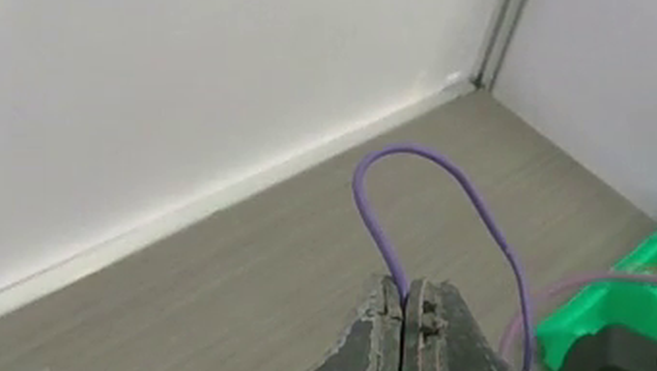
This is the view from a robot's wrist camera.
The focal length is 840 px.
Tell me the distance from the viewpoint to the spot at [147, 78]. (Unit: centimeters)
It's about 76.9 centimeters away.
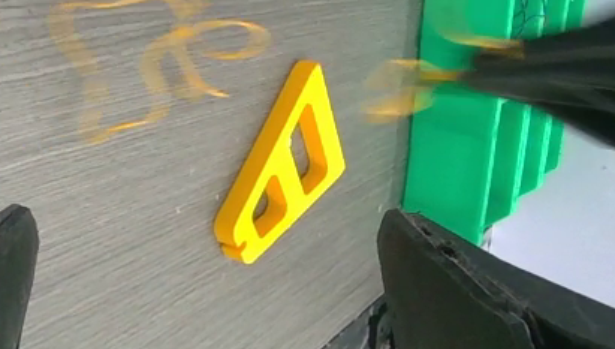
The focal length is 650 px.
Tell me the distance from the viewpoint to the spot at [250, 306]. (Unit: centimeters)
It's about 44.1 centimeters away.
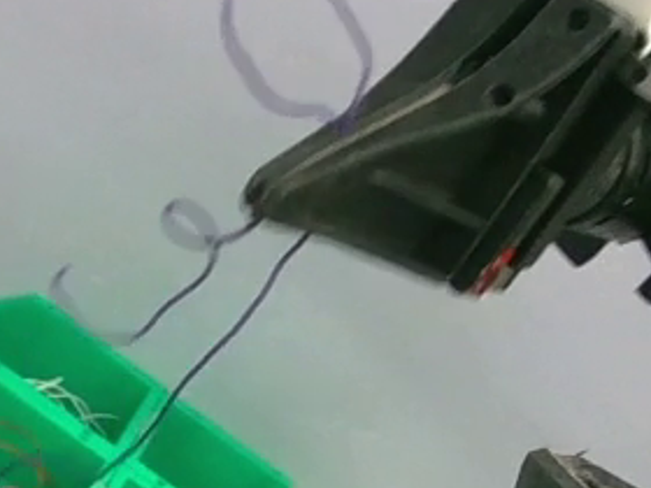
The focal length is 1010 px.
Tell me the distance from the viewpoint to the spot at [184, 259]. (Unit: centimeters)
It's about 84.7 centimeters away.
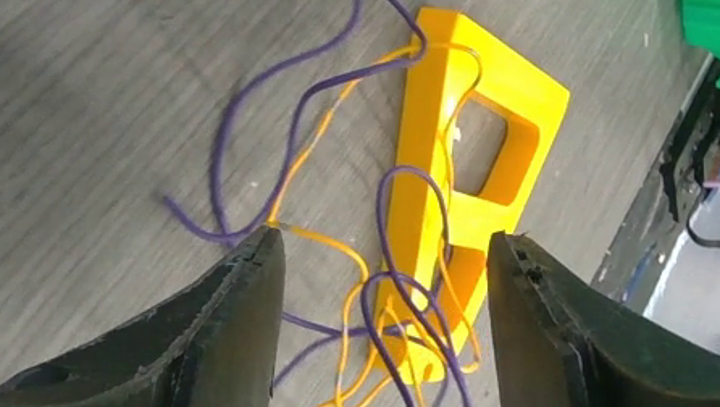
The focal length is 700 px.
Tell me the distance from the viewpoint to the spot at [669, 373]. (Unit: centimeters)
It's about 7.0 centimeters away.
